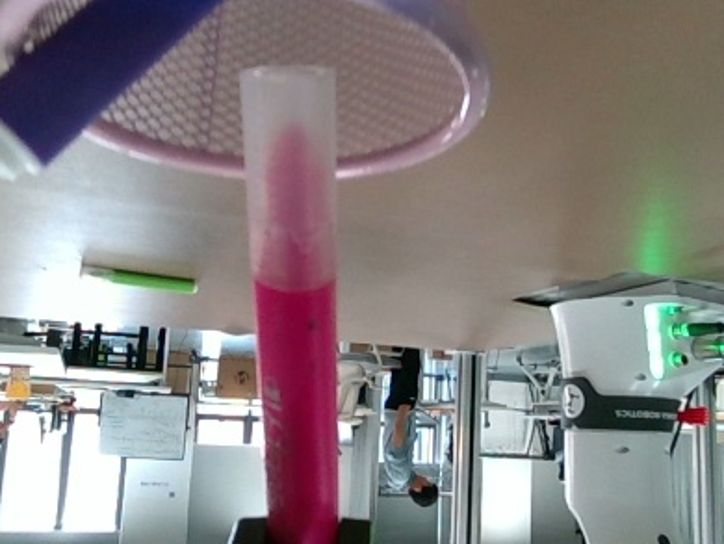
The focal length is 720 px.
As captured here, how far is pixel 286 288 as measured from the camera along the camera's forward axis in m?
0.121

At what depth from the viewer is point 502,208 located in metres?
0.514

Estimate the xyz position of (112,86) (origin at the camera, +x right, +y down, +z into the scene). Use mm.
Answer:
(-45, -34, 131)

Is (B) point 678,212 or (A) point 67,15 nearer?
(A) point 67,15

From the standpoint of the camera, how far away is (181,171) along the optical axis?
0.468 m

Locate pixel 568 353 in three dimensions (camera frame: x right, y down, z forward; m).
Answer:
(0.227, 0.090, 0.786)

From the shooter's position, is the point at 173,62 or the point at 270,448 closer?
the point at 270,448

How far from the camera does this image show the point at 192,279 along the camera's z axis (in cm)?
81.5

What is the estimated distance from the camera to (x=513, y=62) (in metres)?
0.313

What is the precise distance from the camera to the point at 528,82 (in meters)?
0.331

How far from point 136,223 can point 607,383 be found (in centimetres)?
49.3

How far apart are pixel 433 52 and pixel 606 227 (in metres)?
0.434

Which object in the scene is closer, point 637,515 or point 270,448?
point 270,448

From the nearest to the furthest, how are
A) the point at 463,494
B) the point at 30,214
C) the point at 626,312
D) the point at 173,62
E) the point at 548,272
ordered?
the point at 173,62
the point at 30,214
the point at 548,272
the point at 626,312
the point at 463,494

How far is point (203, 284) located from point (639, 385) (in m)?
0.498

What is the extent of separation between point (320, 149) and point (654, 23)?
8.49 inches

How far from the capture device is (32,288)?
92.3cm

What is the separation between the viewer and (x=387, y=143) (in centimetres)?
17.2

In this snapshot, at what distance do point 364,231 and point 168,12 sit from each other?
1.504 feet

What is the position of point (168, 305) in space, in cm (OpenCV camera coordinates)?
(-27.1, 4.7, 100.2)

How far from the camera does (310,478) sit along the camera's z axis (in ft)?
0.436

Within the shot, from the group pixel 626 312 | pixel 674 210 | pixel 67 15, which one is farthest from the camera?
pixel 626 312

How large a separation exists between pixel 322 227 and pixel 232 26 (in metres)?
0.074
